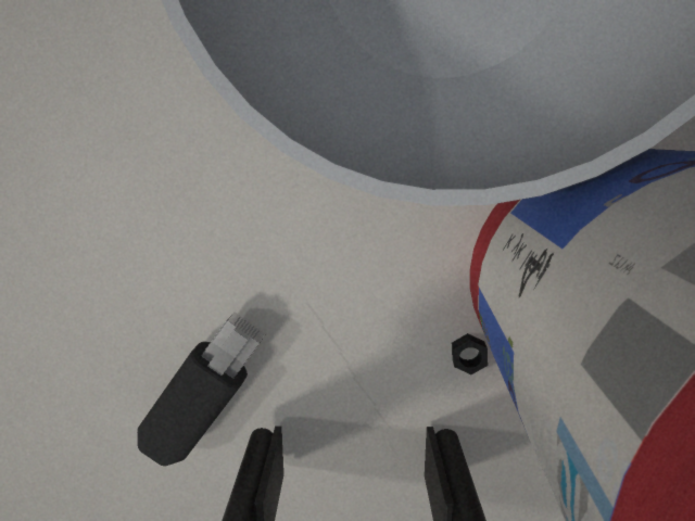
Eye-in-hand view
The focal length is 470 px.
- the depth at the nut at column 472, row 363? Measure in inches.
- 5.4 inches.
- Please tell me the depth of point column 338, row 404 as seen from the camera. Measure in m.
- 0.149 metres.
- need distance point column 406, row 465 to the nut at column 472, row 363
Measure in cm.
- 4.3 centimetres.
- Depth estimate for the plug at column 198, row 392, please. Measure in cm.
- 13.7 centimetres.
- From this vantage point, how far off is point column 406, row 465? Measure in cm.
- 15.3 centimetres.
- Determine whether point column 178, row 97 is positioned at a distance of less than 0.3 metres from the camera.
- Yes.
